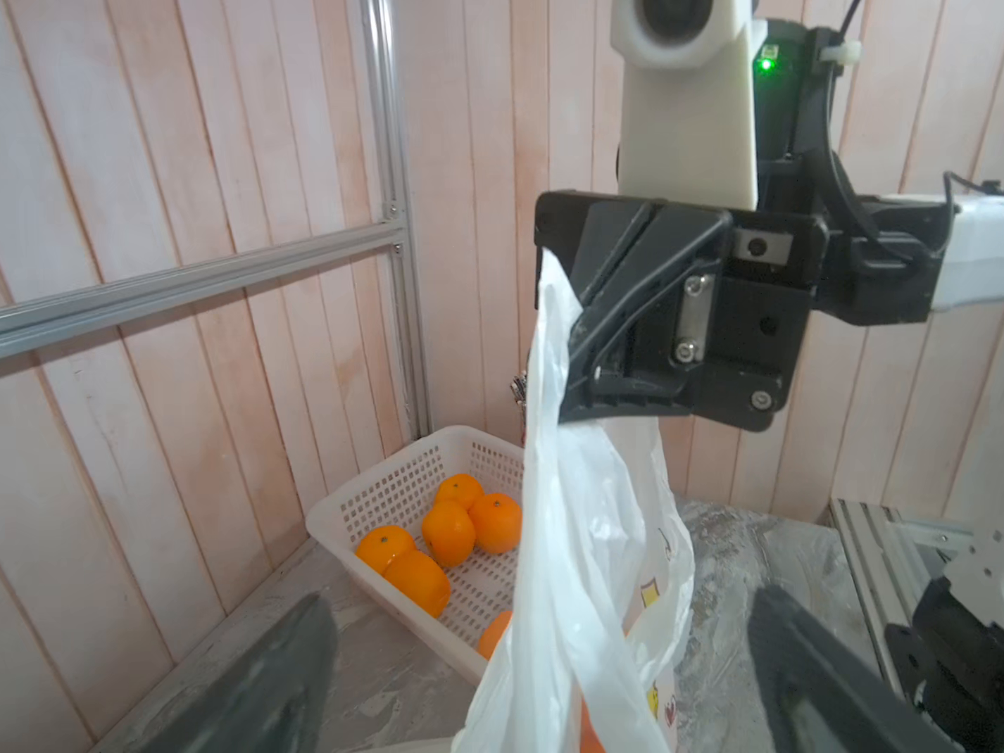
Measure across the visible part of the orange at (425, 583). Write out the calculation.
Actual span ≈ 7.5 cm
Edges: (395, 558), (448, 601)
Span in pixels = √((448 − 395)² + (601 − 558)²) = 68 px
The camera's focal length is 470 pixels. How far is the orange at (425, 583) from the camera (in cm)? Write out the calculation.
Depth = focal length × actual span / span in pixels = 470 × 7.5 / 68 = 51.8 cm
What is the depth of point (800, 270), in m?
0.147
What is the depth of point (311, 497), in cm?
69.1
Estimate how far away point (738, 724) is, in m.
0.449
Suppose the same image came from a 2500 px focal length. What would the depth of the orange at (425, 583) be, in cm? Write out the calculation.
Depth = focal length × actual span / span in pixels = 2500 × 7.5 / 68 = 275.7 cm
